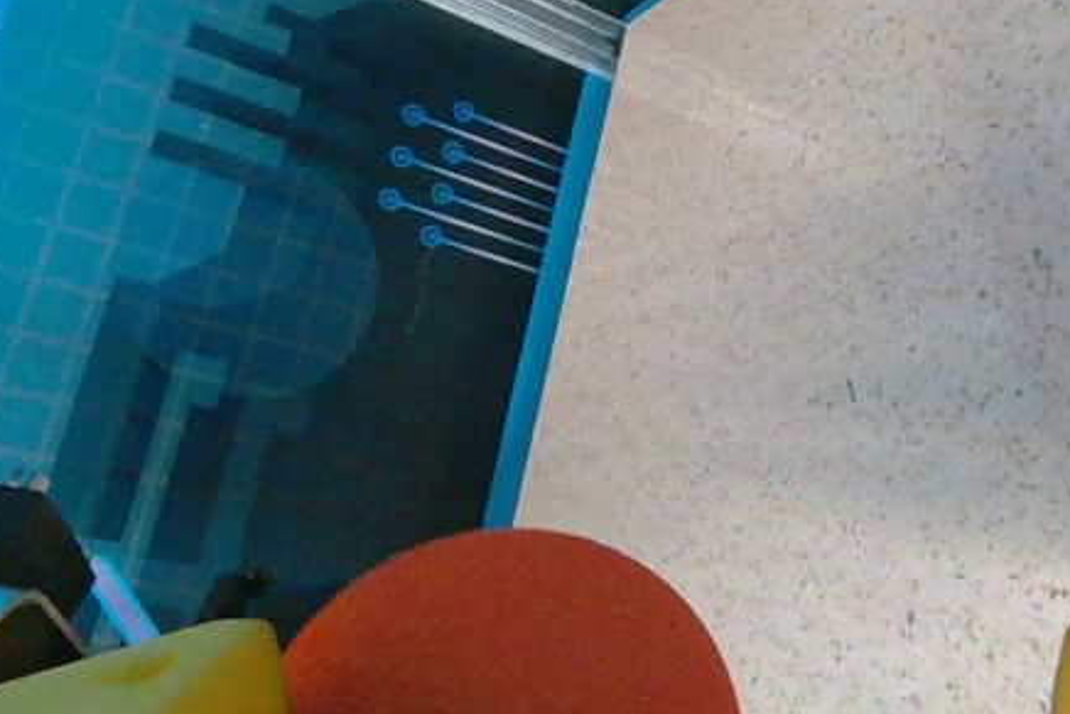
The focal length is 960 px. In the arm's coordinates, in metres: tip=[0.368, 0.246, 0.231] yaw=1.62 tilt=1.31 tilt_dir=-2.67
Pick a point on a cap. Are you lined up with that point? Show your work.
Cap: pixel (504, 710)
Going straight down, the gripper lands at: (708, 677)
Gap right in the image: about -0.011 m
Gap up in the image: about -0.002 m
Image right, in the arm's axes = (cos(yaw), sin(yaw)) = (cos(1.62), sin(1.62)) = (-0.049, 0.999)
Image up, in the arm's axes = (-sin(yaw), cos(yaw)) = (-0.999, -0.049)
Move = gap right * image right + gap up * image up = -0.011 * (-0.049, 0.999) + (-0.002) * (-0.999, -0.049) = (0.003, -0.011) m
Target = tip + move = (0.368, 0.246) + (0.003, -0.011) = (0.371, 0.235) m
Distance to move = sqrt(0.003^2 + (-0.011)^2) = 0.011 m
Lined up (within 0.02 m)? 0.011 < 0.02, so yes
